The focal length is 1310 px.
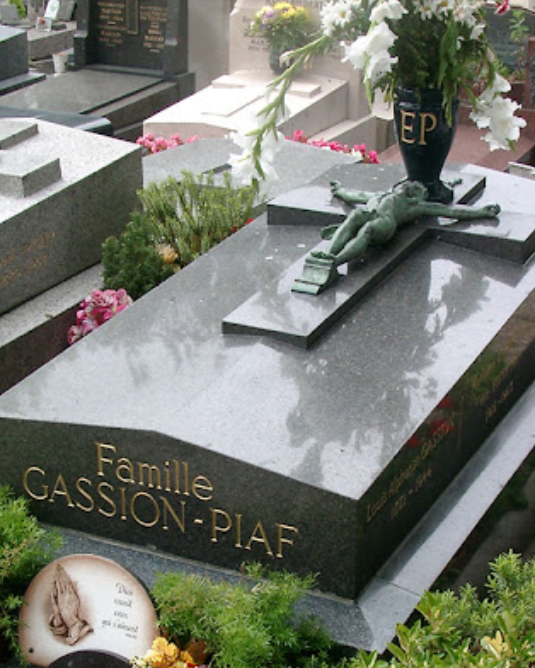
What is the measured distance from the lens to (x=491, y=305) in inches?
213

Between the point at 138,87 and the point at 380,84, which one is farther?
the point at 138,87

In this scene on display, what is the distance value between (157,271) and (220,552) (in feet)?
8.34

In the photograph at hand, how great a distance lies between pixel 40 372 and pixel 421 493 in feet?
4.88

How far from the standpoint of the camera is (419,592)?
428 cm

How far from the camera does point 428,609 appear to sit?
389cm

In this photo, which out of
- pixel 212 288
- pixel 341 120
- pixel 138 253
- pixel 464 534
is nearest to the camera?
pixel 464 534

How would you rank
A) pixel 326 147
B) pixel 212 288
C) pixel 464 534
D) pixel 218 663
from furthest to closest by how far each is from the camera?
pixel 326 147
pixel 212 288
pixel 464 534
pixel 218 663

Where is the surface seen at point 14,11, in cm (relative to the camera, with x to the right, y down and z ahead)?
(-350, -447, 1824)

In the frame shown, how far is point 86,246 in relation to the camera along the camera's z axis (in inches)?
278

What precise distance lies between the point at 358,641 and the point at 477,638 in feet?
1.19

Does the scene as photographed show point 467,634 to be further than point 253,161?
No

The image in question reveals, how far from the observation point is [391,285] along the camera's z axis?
5510 millimetres

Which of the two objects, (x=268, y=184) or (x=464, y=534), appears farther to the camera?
(x=268, y=184)

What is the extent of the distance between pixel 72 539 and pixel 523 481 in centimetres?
187

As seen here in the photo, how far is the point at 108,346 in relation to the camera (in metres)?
5.10

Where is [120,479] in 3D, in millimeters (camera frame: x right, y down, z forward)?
(-498, 493, 4413)

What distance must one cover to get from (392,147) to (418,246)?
677cm

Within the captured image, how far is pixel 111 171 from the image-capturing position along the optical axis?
714 cm

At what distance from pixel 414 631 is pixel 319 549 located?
0.48m

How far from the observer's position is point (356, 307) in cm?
529

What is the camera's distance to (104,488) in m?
4.46

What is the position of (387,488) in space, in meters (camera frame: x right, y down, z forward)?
(0.40, 0.51, 4.31)
